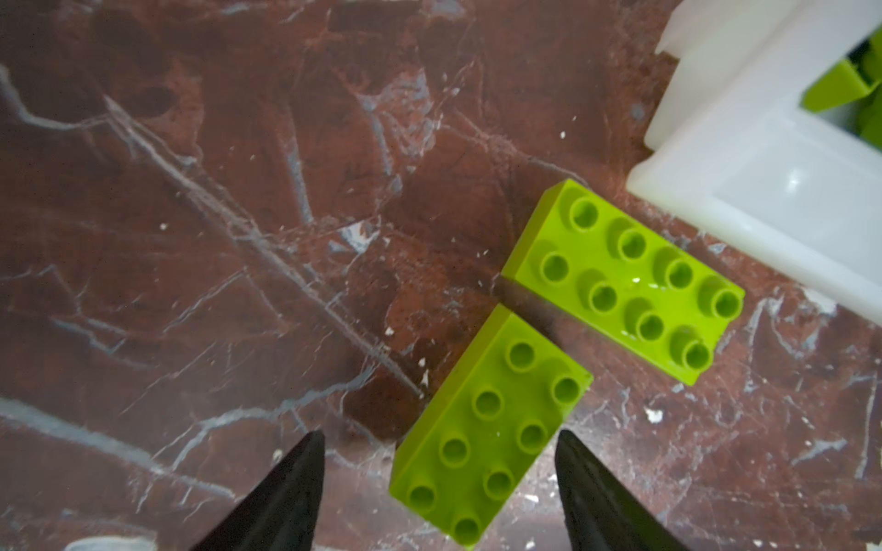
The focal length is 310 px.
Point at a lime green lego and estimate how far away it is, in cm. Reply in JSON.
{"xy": [510, 393], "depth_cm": 9.1}
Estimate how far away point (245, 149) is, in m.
0.104
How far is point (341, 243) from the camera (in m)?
0.107
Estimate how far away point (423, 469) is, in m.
0.092
